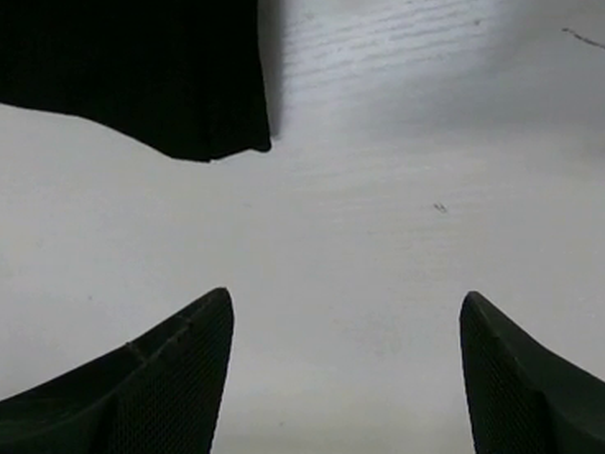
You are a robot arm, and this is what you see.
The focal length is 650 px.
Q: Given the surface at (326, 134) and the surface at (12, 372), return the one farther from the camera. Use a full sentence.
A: Of the surface at (326, 134) and the surface at (12, 372), the one sitting further away is the surface at (12, 372).
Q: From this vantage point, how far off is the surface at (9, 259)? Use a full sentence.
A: Seen from the camera, the surface at (9, 259) lies at a depth of 297 millimeters.
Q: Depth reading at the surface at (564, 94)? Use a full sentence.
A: From the viewpoint of this photo, the surface at (564, 94) is 165 millimeters away.
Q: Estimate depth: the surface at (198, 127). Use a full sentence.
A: Looking through the camera, the surface at (198, 127) is about 196 millimeters away.
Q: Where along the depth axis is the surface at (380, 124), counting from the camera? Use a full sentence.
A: The surface at (380, 124) is at a depth of 189 millimeters.
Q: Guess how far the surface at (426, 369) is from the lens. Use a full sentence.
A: From the look of it, the surface at (426, 369) is 277 millimeters from the camera.
